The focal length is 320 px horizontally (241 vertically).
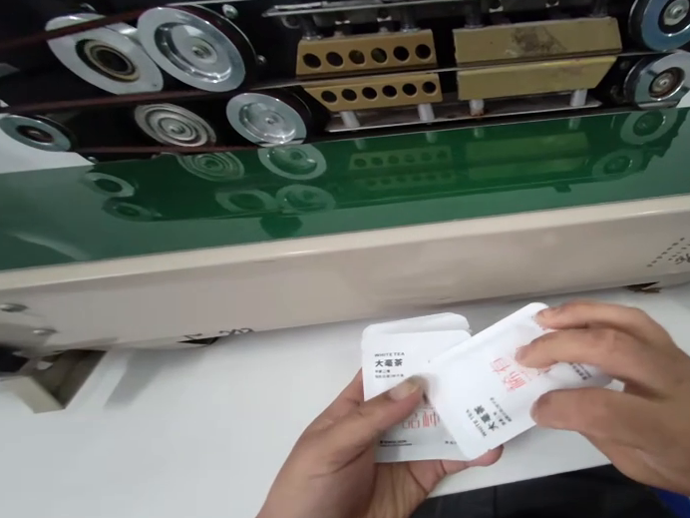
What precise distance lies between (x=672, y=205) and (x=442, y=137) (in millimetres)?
193

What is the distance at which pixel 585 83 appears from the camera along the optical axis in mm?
191

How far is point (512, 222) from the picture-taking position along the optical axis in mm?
150

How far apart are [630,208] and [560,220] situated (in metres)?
0.040

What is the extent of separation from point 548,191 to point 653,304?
0.624 ft

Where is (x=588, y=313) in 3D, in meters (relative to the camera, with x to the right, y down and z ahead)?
(0.109, 0.034, 0.120)

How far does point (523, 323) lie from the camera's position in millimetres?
150

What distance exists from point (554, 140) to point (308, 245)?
0.230 m

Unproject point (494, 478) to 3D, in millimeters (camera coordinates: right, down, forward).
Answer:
(81, 172, 164)

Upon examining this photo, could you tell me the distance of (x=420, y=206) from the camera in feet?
1.190

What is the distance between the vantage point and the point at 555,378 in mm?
129

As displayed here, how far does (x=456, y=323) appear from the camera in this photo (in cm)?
18.1

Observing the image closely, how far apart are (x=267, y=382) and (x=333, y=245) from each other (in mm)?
215

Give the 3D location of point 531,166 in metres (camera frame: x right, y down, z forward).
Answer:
(0.161, -0.115, 0.258)

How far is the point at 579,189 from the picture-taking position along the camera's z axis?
0.288 meters

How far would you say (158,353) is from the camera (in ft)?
1.159

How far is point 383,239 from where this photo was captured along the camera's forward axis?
17.6cm

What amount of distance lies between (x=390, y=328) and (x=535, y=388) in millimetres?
96
